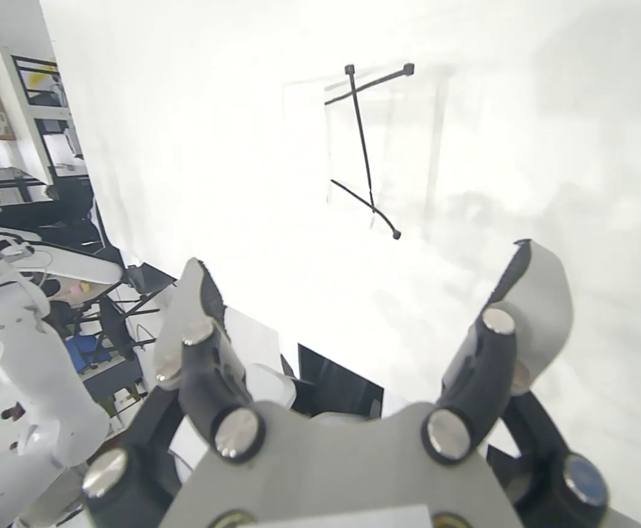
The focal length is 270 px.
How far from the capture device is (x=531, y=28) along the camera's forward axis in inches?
4.24

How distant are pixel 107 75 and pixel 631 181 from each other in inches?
24.69

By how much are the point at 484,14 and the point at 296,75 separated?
0.489 ft

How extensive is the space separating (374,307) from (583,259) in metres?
0.158

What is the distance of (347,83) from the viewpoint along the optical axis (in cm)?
19.1

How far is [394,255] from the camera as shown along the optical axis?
21.2 cm

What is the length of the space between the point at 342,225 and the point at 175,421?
0.596 feet

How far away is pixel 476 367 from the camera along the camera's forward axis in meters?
0.066

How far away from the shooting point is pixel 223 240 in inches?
16.00

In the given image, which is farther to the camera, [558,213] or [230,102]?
[230,102]

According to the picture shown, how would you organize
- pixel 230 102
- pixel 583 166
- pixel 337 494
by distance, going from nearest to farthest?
pixel 337 494 < pixel 583 166 < pixel 230 102

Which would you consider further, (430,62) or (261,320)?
(261,320)

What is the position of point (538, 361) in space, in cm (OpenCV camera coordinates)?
(6.2, 2.8, 7.0)

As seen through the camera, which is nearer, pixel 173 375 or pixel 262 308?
pixel 173 375

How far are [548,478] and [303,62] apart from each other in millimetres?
273

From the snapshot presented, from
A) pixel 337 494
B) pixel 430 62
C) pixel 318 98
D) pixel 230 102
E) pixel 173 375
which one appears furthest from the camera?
pixel 230 102

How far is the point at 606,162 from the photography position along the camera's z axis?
0.105 metres

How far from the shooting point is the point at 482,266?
0.164m

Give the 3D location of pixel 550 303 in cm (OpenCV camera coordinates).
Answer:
(7.0, 1.2, 7.2)

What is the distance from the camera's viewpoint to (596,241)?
0.117 meters

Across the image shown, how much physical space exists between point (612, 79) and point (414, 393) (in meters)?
0.254

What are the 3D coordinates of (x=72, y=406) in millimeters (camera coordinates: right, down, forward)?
(-476, 276, 664)

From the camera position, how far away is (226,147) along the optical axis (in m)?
0.326
